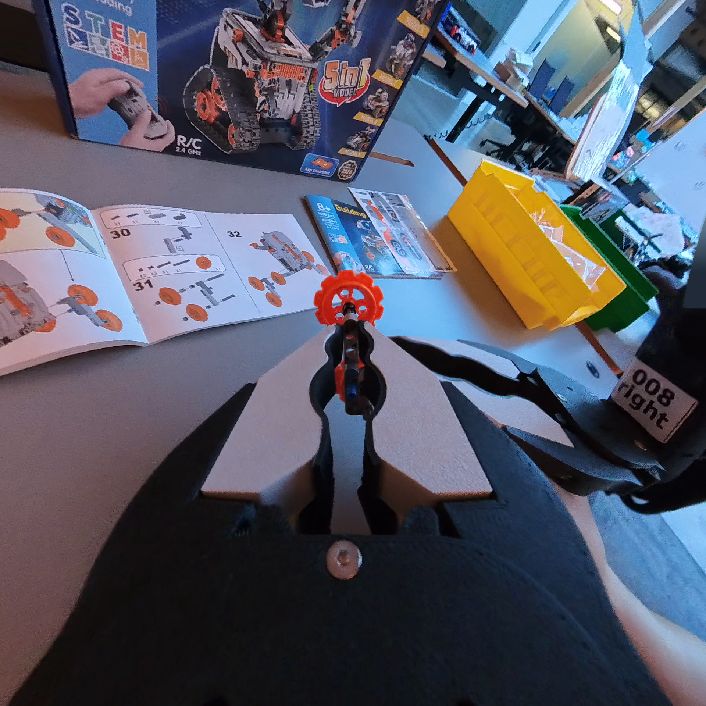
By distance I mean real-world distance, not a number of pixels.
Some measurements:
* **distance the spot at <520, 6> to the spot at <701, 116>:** 363.3 centimeters
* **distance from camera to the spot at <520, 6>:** 430.1 centimeters
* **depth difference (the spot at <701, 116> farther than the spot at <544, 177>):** 123.9 centimeters
